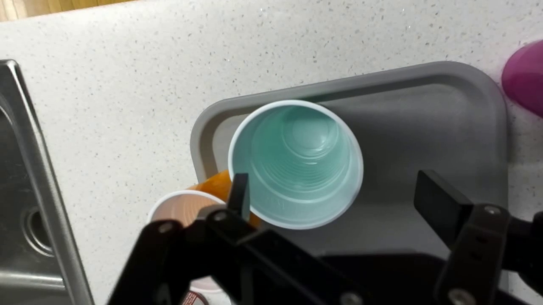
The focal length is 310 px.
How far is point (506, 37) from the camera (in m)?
0.268
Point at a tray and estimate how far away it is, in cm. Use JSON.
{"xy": [423, 113], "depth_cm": 29.4}
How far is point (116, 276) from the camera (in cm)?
44.1
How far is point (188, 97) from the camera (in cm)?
34.2
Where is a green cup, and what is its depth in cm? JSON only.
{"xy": [295, 148], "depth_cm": 32.8}
